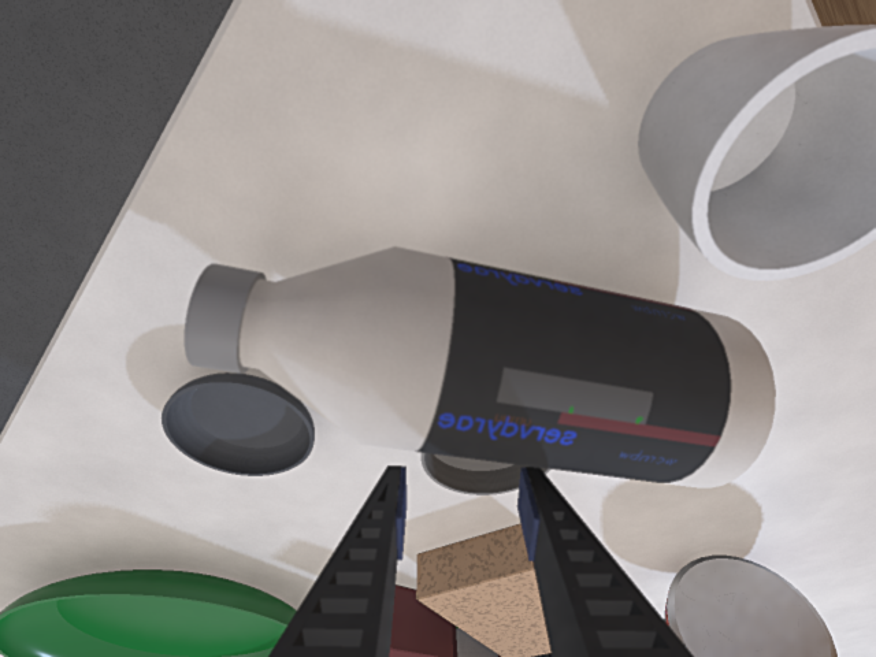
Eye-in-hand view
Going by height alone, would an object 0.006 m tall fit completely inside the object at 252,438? Yes.
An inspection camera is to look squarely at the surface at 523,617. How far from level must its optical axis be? 90°.
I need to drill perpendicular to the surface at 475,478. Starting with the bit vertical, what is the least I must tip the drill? 86°.
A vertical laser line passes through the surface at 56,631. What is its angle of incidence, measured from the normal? 31°.
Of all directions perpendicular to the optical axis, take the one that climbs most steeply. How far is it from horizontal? 38°.
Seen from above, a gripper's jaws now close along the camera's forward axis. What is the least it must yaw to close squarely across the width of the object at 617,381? 14°.
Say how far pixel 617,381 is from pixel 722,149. 0.058 m.
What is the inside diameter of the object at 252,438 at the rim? 0.057 m.
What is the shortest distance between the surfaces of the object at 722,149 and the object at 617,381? 0.022 m.
